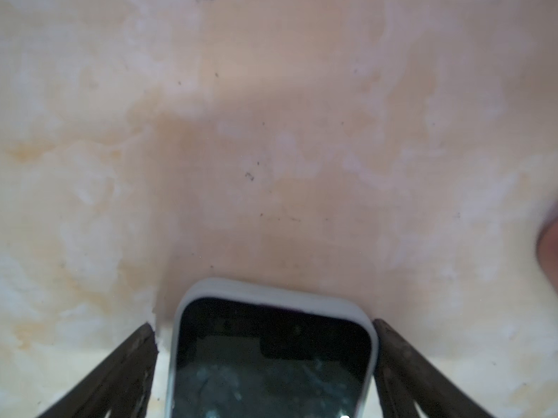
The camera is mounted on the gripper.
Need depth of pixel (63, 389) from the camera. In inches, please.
4.0

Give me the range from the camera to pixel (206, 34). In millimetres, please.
77

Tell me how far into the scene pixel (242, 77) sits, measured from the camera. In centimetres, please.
8.0

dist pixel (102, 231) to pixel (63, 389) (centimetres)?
7.4

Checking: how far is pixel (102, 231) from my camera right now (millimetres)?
89

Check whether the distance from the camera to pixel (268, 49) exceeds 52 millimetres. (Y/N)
Y.

